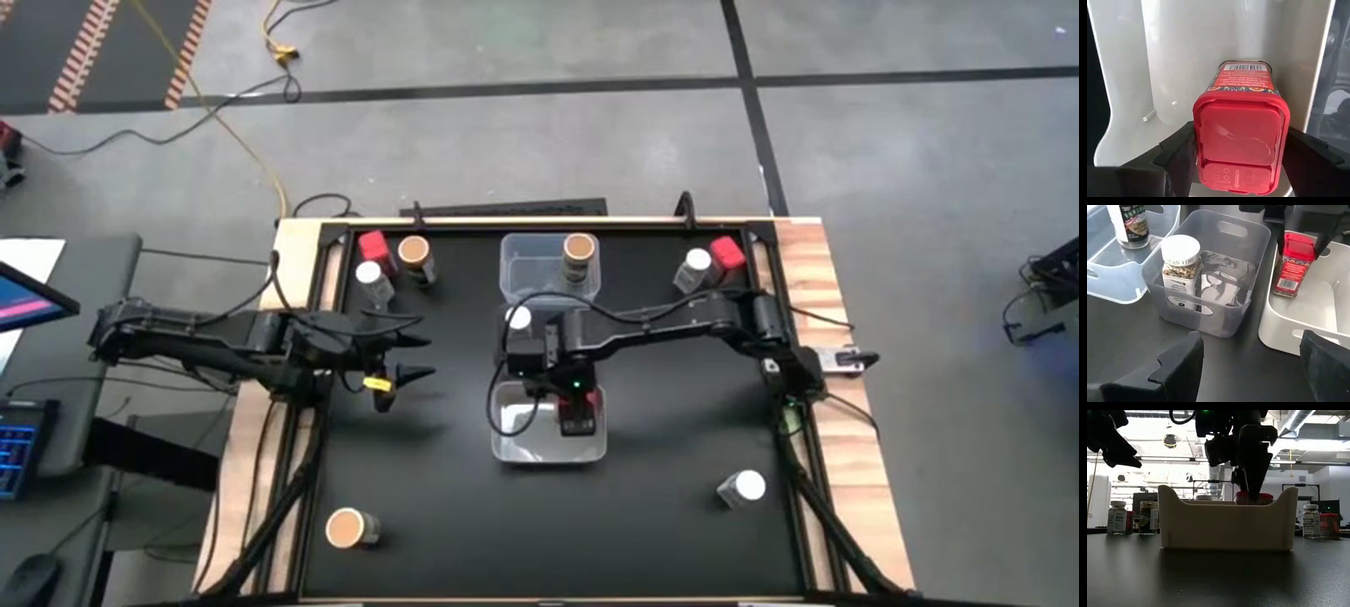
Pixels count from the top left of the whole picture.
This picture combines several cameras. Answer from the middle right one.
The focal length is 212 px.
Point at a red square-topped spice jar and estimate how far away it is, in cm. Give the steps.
Position in the image: (1292, 268)
Edge pixels: (1281, 262), (1309, 268)
Apparent span = sqrt((1309 - 1281)^2 + (268 - 262)^2) = 29 px
Physical span ≈ 4.2 cm
Distance from the camera = focal length * physical span / apparent span = 212 * 4.2 / 29 = 30.7 cm
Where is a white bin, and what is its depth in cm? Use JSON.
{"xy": [1347, 327], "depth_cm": 31.6}
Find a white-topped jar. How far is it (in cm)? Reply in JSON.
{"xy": [1181, 264], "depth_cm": 24.7}
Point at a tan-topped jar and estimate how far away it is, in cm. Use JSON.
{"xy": [1125, 212], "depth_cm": 34.6}
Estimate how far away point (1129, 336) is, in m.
0.301
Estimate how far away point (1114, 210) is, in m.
0.345
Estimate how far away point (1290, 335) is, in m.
0.274
